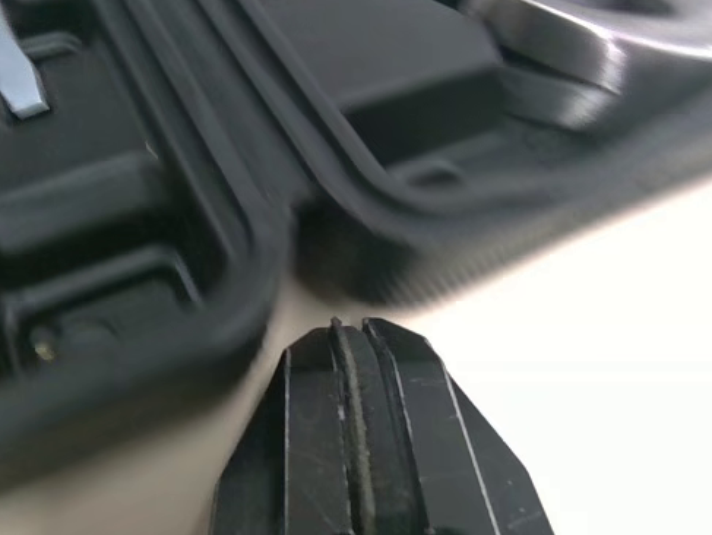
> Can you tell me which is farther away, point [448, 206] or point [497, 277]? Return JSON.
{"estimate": "point [497, 277]"}
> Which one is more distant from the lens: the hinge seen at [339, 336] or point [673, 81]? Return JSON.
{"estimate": "point [673, 81]"}
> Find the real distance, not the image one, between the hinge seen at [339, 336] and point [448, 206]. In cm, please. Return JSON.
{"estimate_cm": 2.4}
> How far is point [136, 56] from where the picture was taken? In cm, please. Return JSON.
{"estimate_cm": 9.5}
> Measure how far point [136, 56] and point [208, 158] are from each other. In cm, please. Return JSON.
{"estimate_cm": 2.7}
